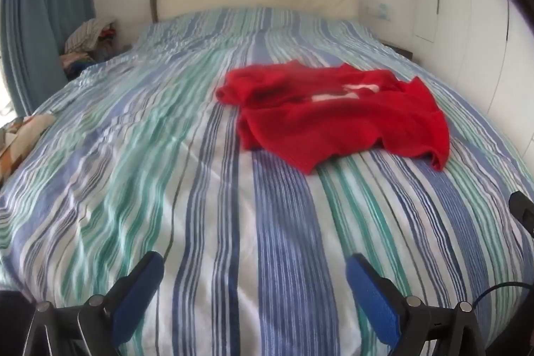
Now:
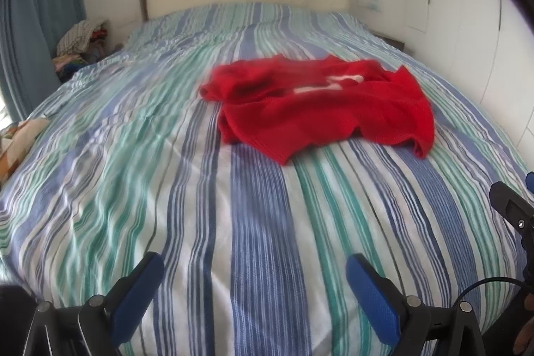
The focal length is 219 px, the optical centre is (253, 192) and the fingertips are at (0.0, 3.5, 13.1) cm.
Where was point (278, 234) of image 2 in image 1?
[307, 247]
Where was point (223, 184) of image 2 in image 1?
[246, 192]
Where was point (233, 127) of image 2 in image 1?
[255, 133]
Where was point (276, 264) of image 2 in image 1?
[306, 278]
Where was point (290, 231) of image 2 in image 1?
[319, 245]
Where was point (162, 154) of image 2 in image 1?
[178, 157]
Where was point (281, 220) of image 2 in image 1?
[309, 233]
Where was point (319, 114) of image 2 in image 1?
[340, 123]
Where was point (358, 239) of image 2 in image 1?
[384, 252]
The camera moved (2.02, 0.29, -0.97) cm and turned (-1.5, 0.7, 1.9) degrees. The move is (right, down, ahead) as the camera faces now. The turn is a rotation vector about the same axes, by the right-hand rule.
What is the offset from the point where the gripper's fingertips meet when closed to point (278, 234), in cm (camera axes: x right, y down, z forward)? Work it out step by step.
Same point in image 1: (307, 247)
Lens distortion: small
Without the rotation = (307, 247) rotated by (1.5, -0.7, -1.9) degrees = (306, 239)
Disparity in x = 306 − 278 = 28 px
Pixels from centre = 306 − 253 = 53 px
Depth = (focal length × move right − pixels from centre × move ahead) ÷ disparity = (219 × 2.02 − 53 × (-0.97)) ÷ 28 = (442.38 − (-51.41)) ÷ 28 = 493.79 ÷ 28 = 17.6 cm
Right of the camera = (x − centre x) × depth ÷ focal length = (278 − 253) × 17.6 ÷ 219 = 2.0 cm
Down from the camera = (y − centre y) × depth ÷ focal length = (234 − 192) × 17.6 ÷ 219 = 3.4 cm
From the fingertips = (right, down, depth) − fingertips = (2.0, 3.4, 17.6) − (0.0, 3.5, 13.1) = (2.0, -0.1, 4.5) cm
Is that point where the fingertips would close? no
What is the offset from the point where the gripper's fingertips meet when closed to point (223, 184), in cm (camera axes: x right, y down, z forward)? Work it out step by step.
Same point in image 1: (246, 192)
Lens distortion: small
Without the rotation = (246, 192) rotated by (1.5, -0.7, -1.9) degrees = (243, 187)
Disparity in x = 243 − 223 = 20 px
Pixels from centre = 243 − 253 = -10 px
Depth = (focal length × move right − pixels from centre × move ahead) ÷ disparity = (219 × 2.02 − (-10) × (-0.97)) ÷ 20 = (442.38 − 9.7) ÷ 20 = 432.68 ÷ 20 = 21.6 cm
Right of the camera = (x − centre x) × depth ÷ focal length = (223 − 253) × 21.6 ÷ 219 = -3.0 cm
Down from the camera = (y − centre y) × depth ÷ focal length = (184 − 192) × 21.6 ÷ 219 = -0.8 cm
From the fingertips = (right, down, depth) − fingertips = (-3.0, -0.8, 21.6) − (0.0, 3.5, 13.1) = (-3.0, -4.3, 8.5) cm
Is that point where the fingertips would close? no
